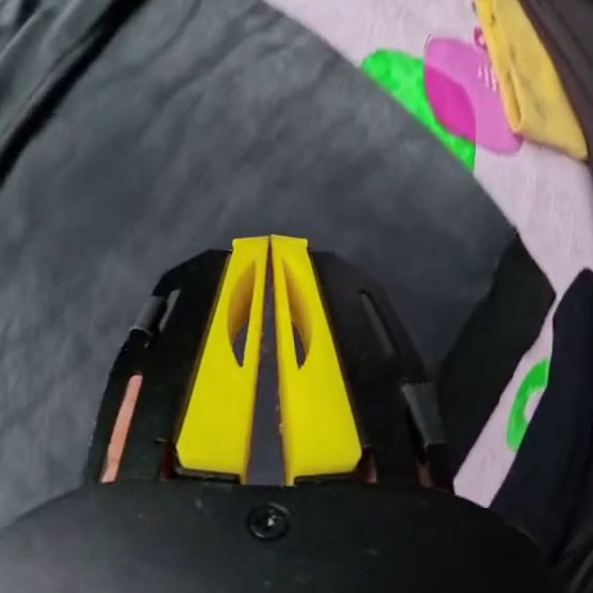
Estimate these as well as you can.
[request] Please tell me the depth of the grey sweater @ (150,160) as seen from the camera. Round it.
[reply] 22 centimeters
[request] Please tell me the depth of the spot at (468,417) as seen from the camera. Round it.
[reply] 28 centimeters
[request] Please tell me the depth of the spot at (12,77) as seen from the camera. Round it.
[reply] 18 centimeters
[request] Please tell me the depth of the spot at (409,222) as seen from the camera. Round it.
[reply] 26 centimeters
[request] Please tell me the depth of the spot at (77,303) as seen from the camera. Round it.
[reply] 21 centimeters
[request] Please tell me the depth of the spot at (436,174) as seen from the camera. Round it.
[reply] 27 centimeters
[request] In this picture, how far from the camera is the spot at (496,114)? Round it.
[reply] 30 centimeters
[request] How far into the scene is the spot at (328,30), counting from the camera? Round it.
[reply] 26 centimeters
